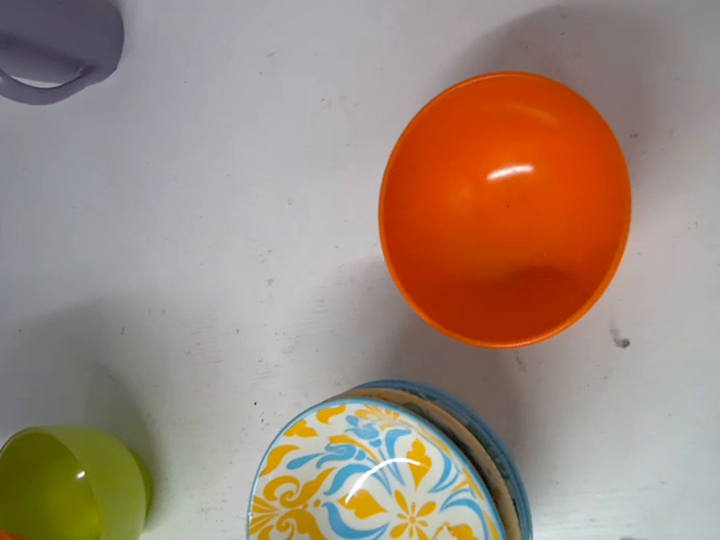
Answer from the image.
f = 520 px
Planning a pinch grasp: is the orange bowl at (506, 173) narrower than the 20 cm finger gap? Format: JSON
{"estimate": true}

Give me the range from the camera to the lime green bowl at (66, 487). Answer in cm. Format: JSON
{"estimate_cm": 37.3}

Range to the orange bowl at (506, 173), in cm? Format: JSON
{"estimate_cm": 26.8}

